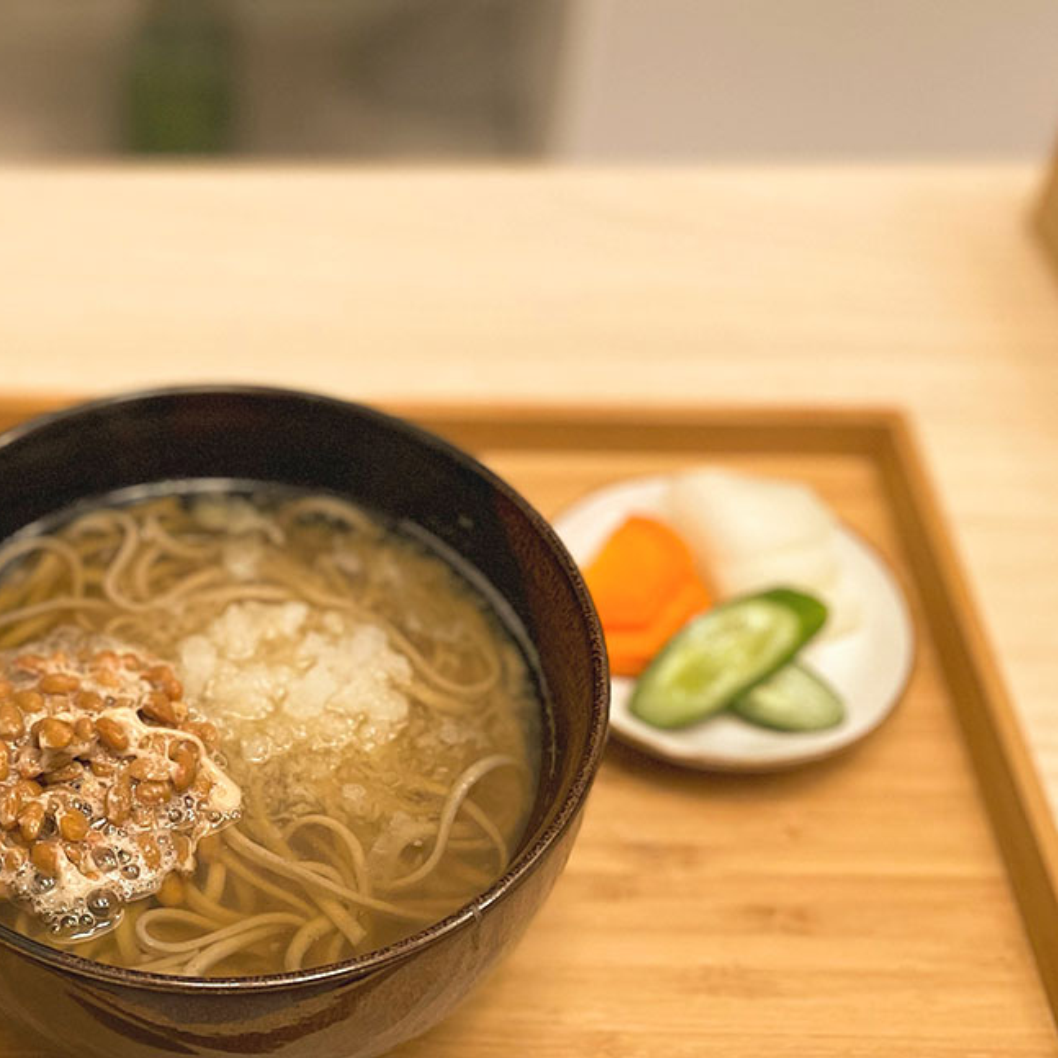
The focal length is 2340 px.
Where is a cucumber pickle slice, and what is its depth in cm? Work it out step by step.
Location: (725, 656)
Edges: (633, 713), (816, 599)
Span in the image = √((816 - 633)² + (713 - 599)²) = 216 px
True span ≈ 5.3 cm
Distance = focal length · true span / span in the image = 2340 · 5.3 / 216 = 57.4 cm
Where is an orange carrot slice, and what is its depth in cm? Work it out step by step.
Location: (643, 591)
Edges: (632, 674), (653, 519)
Span in the image = √((653 - 632)² + (674 - 519)²) = 156 px
True span ≈ 4.0 cm
Distance = focal length · true span / span in the image = 2340 · 4.0 / 156 = 60.0 cm
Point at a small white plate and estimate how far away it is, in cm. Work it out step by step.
Location: (831, 656)
Edges: (553, 525), (893, 705)
Span in the image = √((893 - 553)² + (705 - 525)²) = 385 px
True span ≈ 9.6 cm
Distance = focal length · true span / span in the image = 2340 · 9.6 / 385 = 58.3 cm
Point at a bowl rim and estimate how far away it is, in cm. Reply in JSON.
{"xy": [265, 978], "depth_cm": 44.6}
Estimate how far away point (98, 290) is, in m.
0.698
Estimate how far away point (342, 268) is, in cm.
70.7
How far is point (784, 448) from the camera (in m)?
0.653
